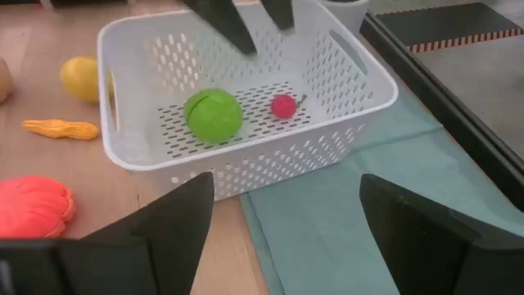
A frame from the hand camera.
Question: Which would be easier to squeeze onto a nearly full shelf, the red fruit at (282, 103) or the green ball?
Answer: The red fruit

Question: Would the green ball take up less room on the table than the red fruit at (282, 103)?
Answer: No

